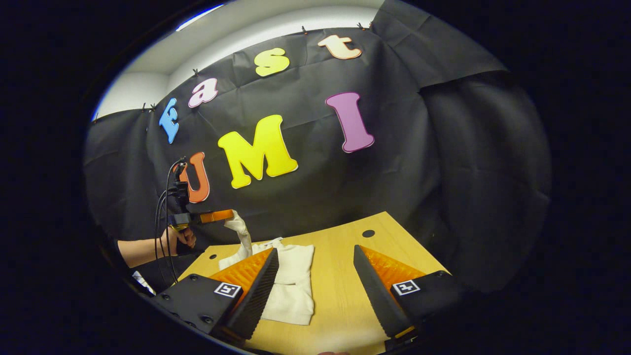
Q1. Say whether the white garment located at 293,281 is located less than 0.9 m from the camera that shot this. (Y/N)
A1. Y

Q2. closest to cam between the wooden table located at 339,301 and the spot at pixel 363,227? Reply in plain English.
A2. Depth-wise, of the wooden table located at 339,301 and the spot at pixel 363,227, the nearer is the wooden table located at 339,301.

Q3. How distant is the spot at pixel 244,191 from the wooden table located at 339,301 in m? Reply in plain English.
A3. The spot at pixel 244,191 lies at a distance from the wooden table located at 339,301 of about 0.676 m.

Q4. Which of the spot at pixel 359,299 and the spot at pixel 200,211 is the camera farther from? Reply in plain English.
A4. Between the spot at pixel 359,299 and the spot at pixel 200,211, the more distant from the lens is the spot at pixel 200,211.

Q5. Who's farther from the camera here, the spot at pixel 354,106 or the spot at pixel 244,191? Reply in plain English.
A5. When the spot at pixel 354,106 and the spot at pixel 244,191 are compared by camera distance, the farther is the spot at pixel 244,191.

